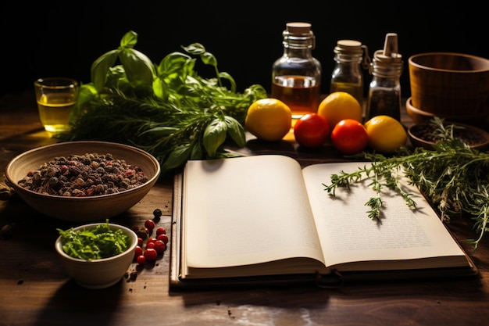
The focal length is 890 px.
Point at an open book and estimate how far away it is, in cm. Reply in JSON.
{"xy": [299, 223], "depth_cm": 108.3}
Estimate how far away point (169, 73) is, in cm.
142.2
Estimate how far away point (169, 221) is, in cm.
113.3
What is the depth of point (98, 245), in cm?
97.9
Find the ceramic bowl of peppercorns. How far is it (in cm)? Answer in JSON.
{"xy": [82, 178], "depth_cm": 112.1}
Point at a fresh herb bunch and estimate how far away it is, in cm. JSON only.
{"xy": [161, 105], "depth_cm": 138.7}
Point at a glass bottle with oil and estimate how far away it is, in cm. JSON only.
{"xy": [298, 71], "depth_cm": 146.6}
